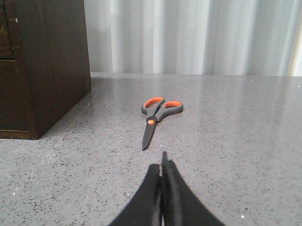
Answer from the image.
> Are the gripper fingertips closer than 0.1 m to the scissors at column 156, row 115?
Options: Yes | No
No
